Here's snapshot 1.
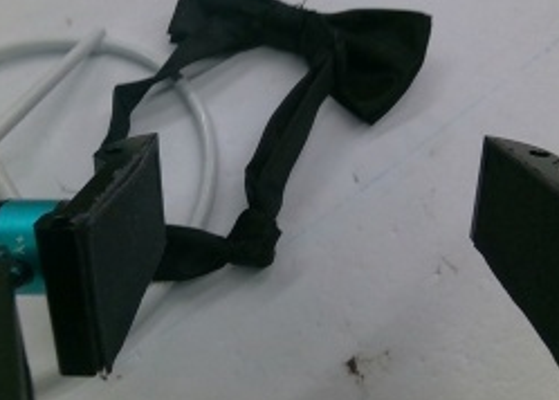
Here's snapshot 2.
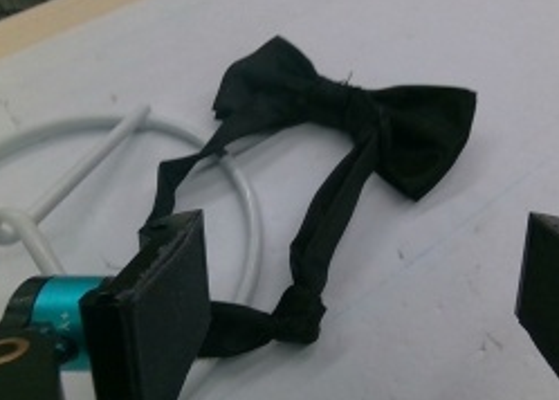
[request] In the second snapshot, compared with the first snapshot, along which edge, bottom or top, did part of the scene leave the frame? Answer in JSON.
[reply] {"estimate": "bottom"}
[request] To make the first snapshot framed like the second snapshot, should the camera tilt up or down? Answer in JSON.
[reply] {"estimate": "up"}
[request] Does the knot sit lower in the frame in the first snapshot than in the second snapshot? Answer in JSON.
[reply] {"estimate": "no"}
